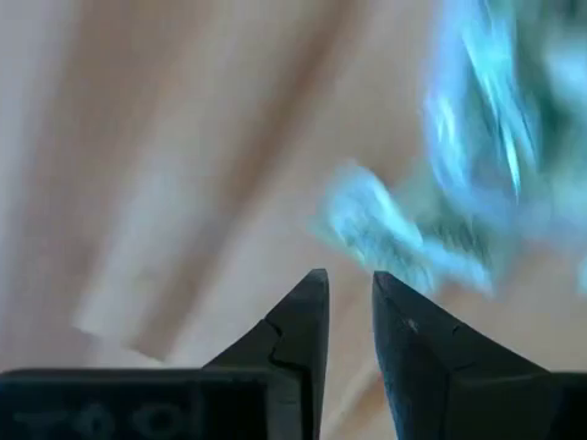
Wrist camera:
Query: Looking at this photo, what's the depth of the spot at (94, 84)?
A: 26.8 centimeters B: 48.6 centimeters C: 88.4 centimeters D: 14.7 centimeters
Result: D: 14.7 centimeters
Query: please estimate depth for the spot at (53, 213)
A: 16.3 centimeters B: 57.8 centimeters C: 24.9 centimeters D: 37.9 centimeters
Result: A: 16.3 centimeters
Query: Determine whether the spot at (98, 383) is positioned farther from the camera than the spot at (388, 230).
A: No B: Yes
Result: A: No
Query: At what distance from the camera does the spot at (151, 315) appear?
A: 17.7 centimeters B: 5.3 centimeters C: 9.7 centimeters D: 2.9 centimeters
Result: A: 17.7 centimeters
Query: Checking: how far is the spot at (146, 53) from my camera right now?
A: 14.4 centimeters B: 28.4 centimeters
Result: A: 14.4 centimeters
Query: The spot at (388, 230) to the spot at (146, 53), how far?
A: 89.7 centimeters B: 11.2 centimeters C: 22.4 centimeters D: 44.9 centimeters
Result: B: 11.2 centimeters
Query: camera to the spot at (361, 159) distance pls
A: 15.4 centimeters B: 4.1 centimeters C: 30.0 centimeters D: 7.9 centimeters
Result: A: 15.4 centimeters
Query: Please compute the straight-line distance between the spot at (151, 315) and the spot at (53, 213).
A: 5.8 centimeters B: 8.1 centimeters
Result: A: 5.8 centimeters
